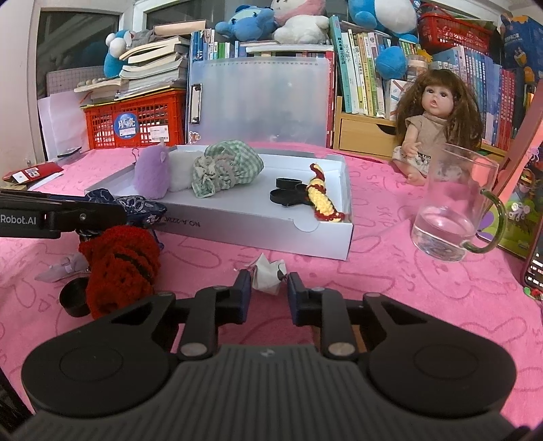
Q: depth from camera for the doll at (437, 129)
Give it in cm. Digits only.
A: 38.5
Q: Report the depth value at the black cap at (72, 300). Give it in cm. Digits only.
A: 14.2
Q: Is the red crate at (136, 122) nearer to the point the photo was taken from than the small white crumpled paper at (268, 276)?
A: no
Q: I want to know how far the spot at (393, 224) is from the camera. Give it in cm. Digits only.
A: 26.4
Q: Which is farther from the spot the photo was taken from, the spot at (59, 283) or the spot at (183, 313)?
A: spot at (59, 283)
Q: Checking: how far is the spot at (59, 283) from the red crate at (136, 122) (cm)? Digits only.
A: 57.0
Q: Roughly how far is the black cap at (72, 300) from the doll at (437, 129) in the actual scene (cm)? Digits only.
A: 58.0
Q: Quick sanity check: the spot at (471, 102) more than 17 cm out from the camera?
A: yes
